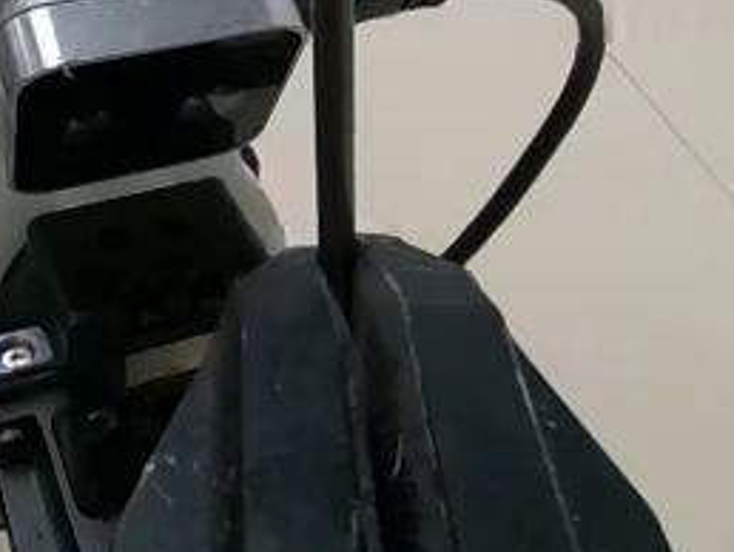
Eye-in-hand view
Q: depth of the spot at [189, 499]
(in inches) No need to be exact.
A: around 3 in
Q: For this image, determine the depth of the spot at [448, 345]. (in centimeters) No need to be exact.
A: around 8 cm
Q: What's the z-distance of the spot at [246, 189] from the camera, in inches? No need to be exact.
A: around 8 in
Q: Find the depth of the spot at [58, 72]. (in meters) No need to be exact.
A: around 0.14 m
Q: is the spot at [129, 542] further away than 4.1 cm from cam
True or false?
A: true
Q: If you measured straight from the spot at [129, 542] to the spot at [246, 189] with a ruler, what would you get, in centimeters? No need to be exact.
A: around 13 cm
